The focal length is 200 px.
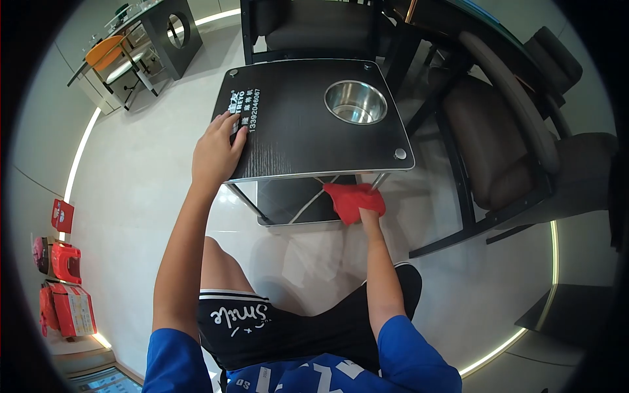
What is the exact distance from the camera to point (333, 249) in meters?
0.793

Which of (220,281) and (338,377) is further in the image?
(220,281)

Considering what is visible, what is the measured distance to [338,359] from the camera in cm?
32.4

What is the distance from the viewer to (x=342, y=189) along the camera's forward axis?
62.1 cm

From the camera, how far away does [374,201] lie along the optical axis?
0.553m

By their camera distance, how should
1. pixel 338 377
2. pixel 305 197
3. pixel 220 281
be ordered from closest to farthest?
1. pixel 338 377
2. pixel 220 281
3. pixel 305 197

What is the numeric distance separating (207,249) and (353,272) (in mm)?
564

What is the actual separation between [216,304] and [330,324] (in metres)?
0.285

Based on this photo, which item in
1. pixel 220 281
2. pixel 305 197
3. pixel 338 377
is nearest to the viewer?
pixel 338 377

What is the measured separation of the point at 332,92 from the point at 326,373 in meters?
0.560

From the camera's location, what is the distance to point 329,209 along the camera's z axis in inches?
29.28

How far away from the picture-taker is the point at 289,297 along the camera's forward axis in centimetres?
72.9

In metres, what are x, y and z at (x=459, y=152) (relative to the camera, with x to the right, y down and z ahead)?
(0.411, -0.138, 0.466)

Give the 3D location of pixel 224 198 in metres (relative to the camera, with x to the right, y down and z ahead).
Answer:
(-0.428, -0.007, 0.845)

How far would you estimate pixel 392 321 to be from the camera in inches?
12.74

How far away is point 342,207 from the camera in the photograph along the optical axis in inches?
26.04

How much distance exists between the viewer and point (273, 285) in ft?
2.417

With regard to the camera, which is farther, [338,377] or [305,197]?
[305,197]

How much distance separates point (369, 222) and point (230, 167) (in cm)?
38.9

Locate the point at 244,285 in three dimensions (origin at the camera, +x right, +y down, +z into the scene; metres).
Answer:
(-0.198, 0.230, 0.482)

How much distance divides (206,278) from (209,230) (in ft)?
1.516

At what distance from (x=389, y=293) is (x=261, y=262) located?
20.54 inches
